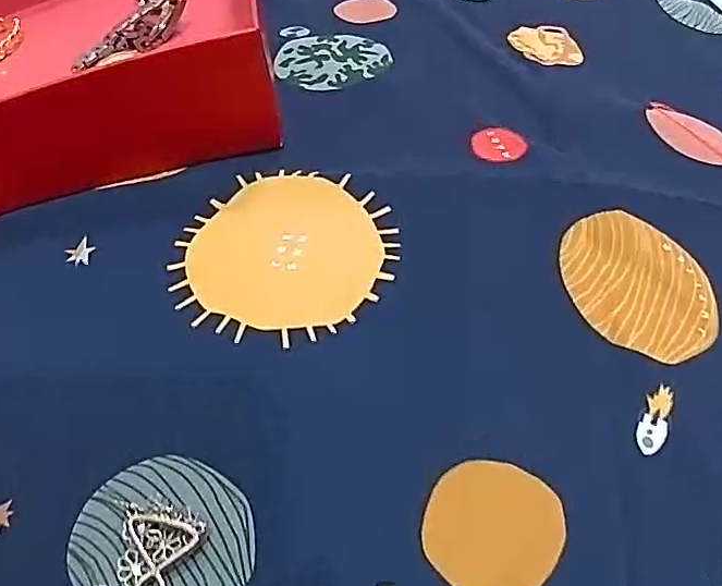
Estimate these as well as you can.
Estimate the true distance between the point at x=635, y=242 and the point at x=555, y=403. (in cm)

That's roughly 6.8 centimetres.

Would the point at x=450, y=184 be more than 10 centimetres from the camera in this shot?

yes

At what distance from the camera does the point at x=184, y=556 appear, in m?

Around 0.145 metres.

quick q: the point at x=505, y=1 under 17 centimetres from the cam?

no

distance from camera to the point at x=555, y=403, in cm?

Somewhere near 16.9 centimetres.

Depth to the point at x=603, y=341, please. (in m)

Close to 0.180 metres.

